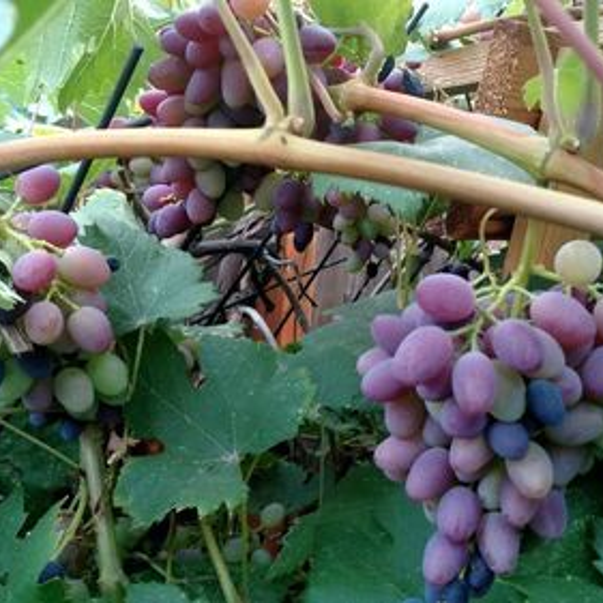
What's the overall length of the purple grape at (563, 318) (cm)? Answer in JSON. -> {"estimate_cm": 2.3}
